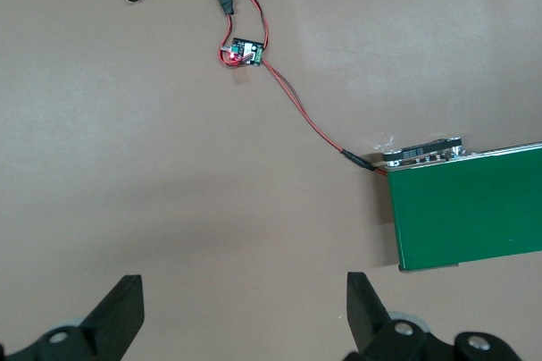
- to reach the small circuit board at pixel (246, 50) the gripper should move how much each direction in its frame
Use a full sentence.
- Measured from the fingertips in the gripper frame, the small circuit board at pixel (246, 50) lies 2.4cm left, 18.2cm up and 38.3cm forward.
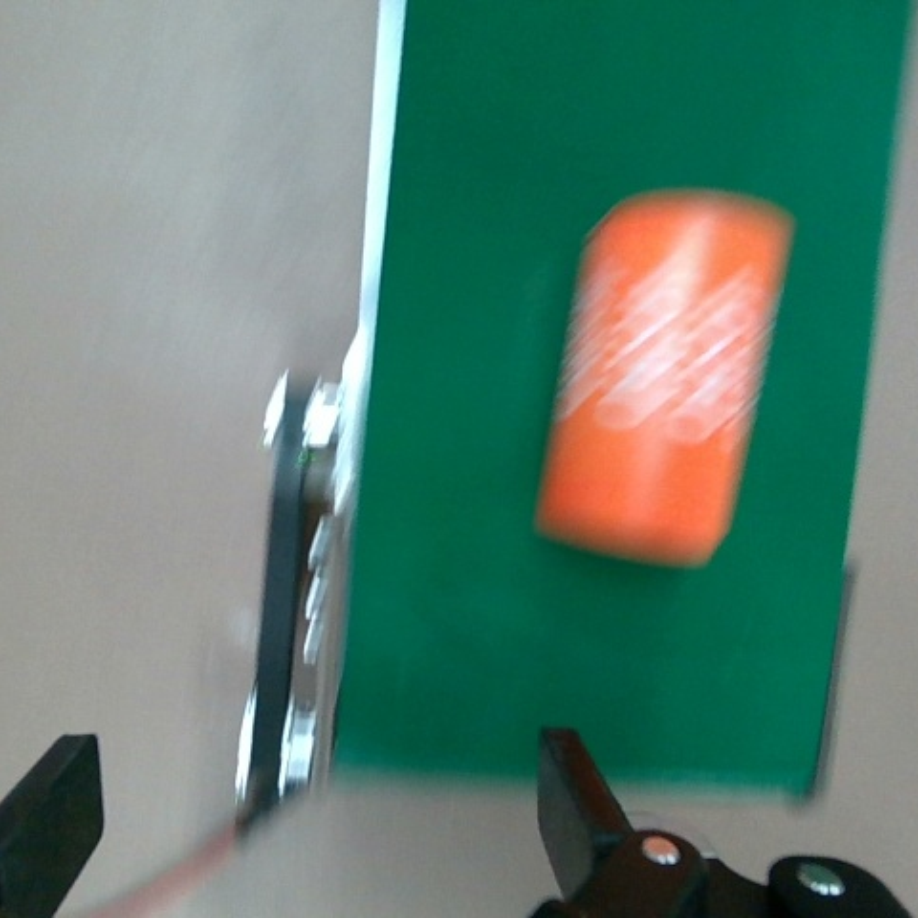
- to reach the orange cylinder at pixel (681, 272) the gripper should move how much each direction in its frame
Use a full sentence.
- Measured from the fingertips in the gripper frame, the orange cylinder lies 8.8cm right, 10.9cm up and 3.1cm forward.
